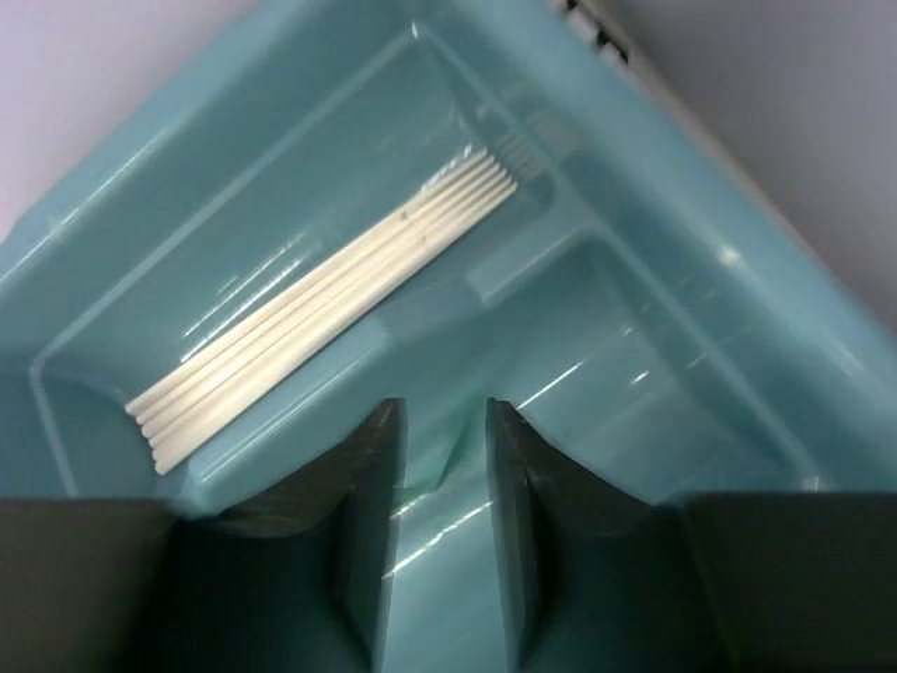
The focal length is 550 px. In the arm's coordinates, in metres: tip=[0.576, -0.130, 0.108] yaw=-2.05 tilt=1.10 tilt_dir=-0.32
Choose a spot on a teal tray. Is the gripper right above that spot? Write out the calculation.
Teal tray: pixel (659, 168)
Spot straight below the gripper: (509, 428)
Gap right in the image ≈ 0.061 m
Gap up in the image ≈ 0.068 m
Image right, in the arm's axes = (cos(yaw), sin(yaw)) = (cos(-2.05), sin(-2.05)) = (-0.461, -0.887)
Image up, in the arm's axes = (-sin(yaw), cos(yaw)) = (0.887, -0.461)
Move = gap right × image right + gap up × image up = 0.061 × (-0.461, -0.887) + 0.068 × (0.887, -0.461) = (0.032, -0.085) m
Goal = tip + move = (0.576, -0.130) + (0.032, -0.085) = (0.608, -0.215) m
Distance to move = √(0.032² + (-0.085)²) = 0.091 m
Lined up (within 0.02 m)? 0.091 ≥ 0.02, so no
